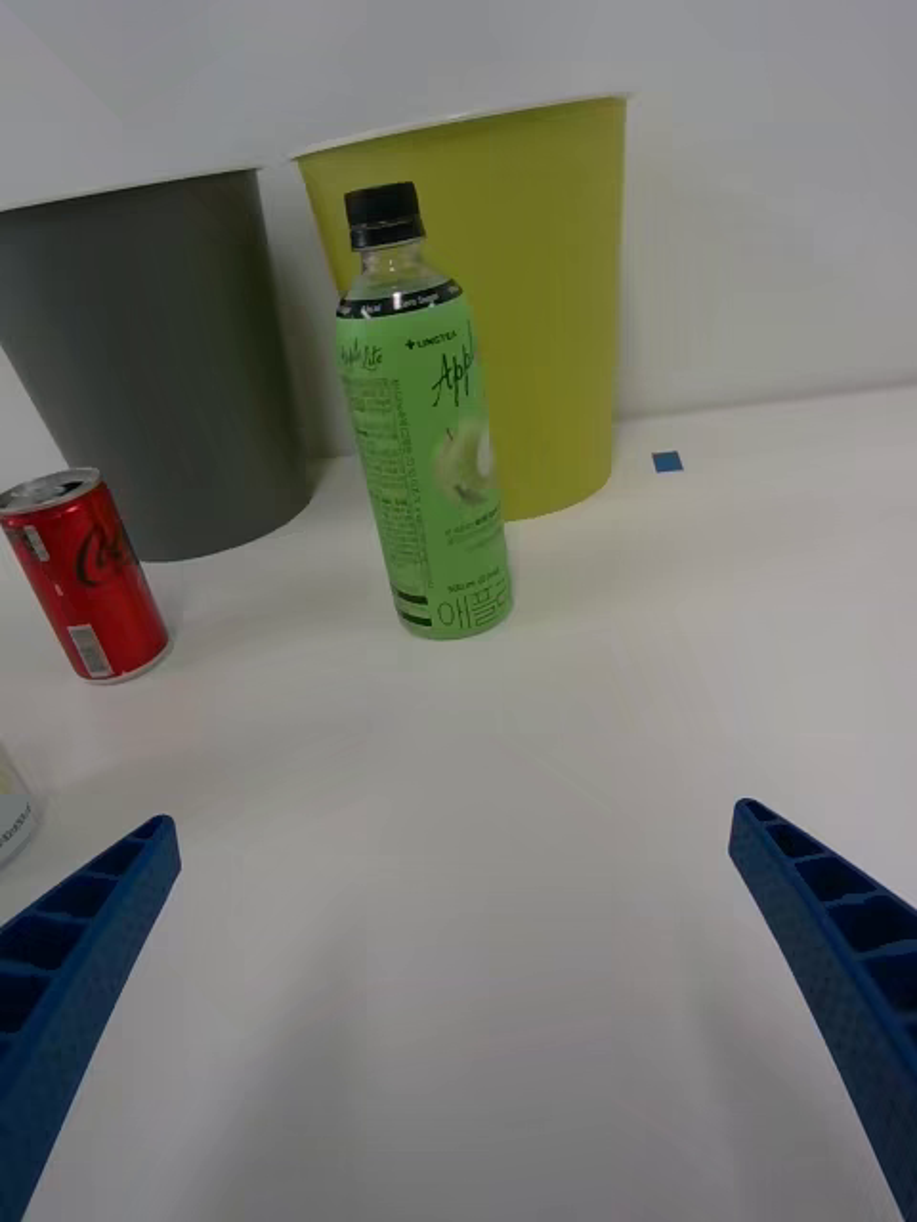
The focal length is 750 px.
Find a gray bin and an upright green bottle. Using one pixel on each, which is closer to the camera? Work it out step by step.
Gray bin: pixel (172, 363), depth ≈ 46.0 cm
Upright green bottle: pixel (423, 430), depth ≈ 32.6 cm
Comparison: 32.6 < 46.0
Closer: upright green bottle
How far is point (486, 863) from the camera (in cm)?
26.3
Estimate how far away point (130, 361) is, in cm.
45.2
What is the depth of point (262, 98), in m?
0.53
